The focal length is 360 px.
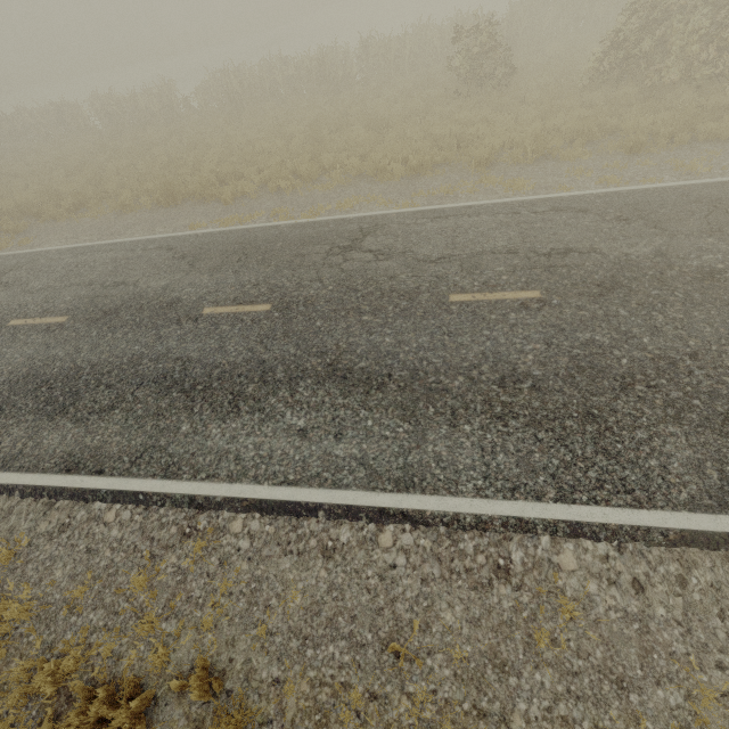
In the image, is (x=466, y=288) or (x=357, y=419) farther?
(x=466, y=288)

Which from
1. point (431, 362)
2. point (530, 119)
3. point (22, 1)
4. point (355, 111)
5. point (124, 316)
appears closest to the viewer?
point (431, 362)

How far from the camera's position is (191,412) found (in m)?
5.90

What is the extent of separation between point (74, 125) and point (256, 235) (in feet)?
64.4

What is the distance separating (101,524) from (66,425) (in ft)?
6.99

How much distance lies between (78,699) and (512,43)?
24.9m

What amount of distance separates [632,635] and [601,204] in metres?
7.80

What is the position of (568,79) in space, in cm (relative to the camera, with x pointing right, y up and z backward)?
(756, 1055, -1348)

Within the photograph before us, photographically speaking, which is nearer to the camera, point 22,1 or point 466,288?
point 466,288

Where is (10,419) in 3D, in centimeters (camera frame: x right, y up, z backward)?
(-633, -99, -653)

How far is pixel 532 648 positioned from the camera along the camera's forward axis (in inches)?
139

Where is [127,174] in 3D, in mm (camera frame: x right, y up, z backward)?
(-9677, 7727, -14852)

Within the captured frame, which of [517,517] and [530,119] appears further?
[530,119]

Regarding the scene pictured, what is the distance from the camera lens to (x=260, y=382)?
6.05 meters

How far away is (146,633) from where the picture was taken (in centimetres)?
413

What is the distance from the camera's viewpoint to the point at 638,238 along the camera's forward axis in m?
6.76

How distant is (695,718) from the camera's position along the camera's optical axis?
10.1 feet

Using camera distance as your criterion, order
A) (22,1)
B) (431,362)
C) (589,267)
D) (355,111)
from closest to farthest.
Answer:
(431,362)
(589,267)
(355,111)
(22,1)

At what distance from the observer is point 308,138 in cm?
1400

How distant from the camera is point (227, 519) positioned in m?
4.84
